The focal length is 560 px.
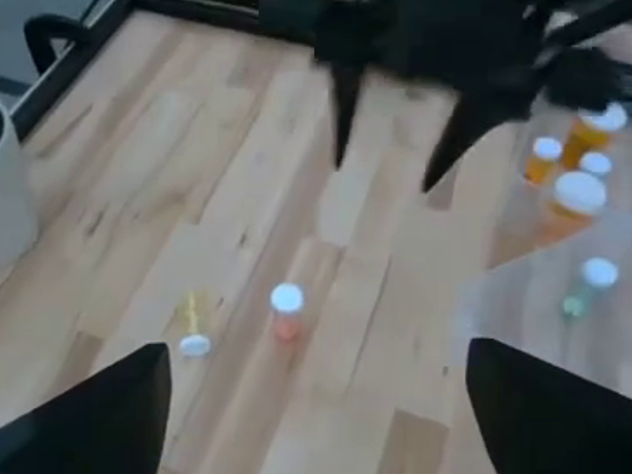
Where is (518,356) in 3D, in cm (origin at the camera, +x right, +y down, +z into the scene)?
(3.4, 2.0, 9.8)

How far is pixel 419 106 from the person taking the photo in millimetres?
713

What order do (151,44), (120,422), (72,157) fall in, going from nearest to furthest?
(120,422) → (72,157) → (151,44)

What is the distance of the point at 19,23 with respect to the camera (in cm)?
219.5

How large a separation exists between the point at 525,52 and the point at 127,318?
41.3cm

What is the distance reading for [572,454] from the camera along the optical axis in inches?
3.02

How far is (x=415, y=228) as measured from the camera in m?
0.601

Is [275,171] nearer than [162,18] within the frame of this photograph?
Yes

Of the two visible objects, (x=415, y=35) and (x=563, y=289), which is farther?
(x=563, y=289)

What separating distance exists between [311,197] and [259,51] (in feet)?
0.853

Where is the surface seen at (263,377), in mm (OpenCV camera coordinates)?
(-48, 125, 494)

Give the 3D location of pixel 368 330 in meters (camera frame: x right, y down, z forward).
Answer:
(0.048, 0.088, 0.529)

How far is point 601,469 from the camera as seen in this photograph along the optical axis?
0.233 ft

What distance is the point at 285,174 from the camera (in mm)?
637

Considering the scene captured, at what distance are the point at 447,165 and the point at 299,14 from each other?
12.7 centimetres

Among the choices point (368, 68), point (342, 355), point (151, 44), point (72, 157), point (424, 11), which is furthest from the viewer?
point (151, 44)

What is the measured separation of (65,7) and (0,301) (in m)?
2.134

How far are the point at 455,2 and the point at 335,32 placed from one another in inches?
2.70

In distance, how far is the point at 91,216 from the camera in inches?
23.12

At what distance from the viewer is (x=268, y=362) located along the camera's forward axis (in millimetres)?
503

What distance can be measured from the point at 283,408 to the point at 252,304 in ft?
0.350

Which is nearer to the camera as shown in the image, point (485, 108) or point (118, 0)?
point (485, 108)

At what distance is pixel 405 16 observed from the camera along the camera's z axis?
0.256 metres
